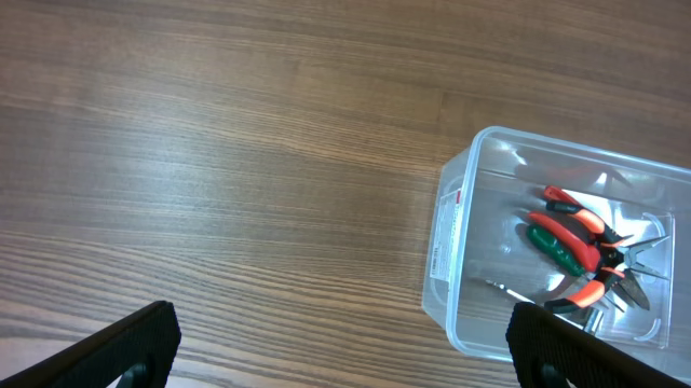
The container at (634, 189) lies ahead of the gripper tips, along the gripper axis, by 28.3 centimeters.
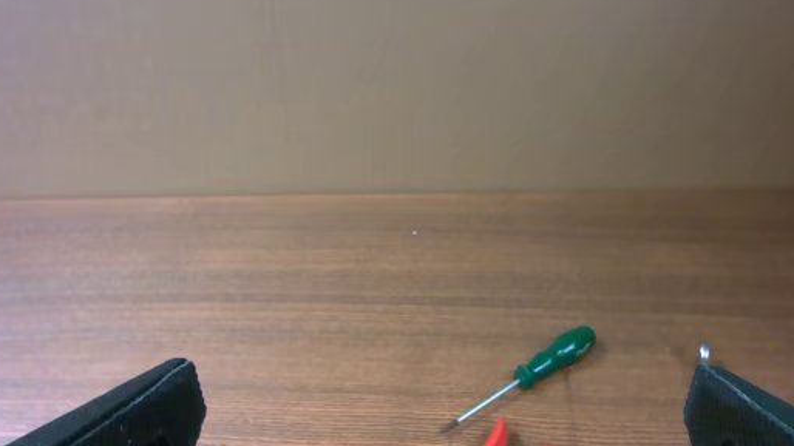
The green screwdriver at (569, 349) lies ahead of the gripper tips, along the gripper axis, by 20.8 centimeters.
